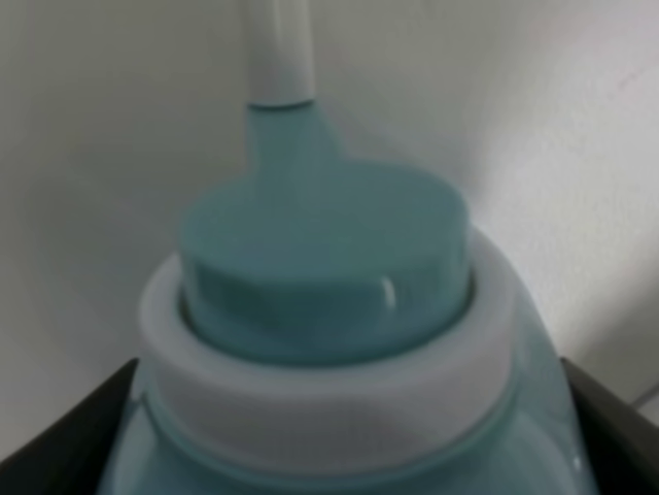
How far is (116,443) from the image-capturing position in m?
0.109

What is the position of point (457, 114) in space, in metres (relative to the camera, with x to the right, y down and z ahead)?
(0.028, -0.029, 0.132)

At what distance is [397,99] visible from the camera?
13.2 centimetres

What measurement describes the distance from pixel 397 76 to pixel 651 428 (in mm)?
80

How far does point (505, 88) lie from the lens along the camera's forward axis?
0.129 m

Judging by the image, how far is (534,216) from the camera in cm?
14.2

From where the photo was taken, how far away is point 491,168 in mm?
137

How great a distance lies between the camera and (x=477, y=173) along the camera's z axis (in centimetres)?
13.8

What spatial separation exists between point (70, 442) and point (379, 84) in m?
0.088

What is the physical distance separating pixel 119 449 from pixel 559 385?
0.081 metres

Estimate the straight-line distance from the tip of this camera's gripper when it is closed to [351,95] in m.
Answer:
0.065

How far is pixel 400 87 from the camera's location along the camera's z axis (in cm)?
13.0

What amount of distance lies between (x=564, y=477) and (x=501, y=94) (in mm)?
76

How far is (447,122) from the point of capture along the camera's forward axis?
0.133 m

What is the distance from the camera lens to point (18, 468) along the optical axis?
0.081m

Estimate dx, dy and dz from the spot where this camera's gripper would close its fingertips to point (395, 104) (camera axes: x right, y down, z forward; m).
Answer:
(0.010, -0.062, 0.012)

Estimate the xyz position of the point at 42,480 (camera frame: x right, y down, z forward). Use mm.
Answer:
(-39, 31, 85)

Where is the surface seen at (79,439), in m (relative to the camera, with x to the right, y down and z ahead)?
(-0.038, 0.029, 0.096)

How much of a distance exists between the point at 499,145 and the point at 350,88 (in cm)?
3.5
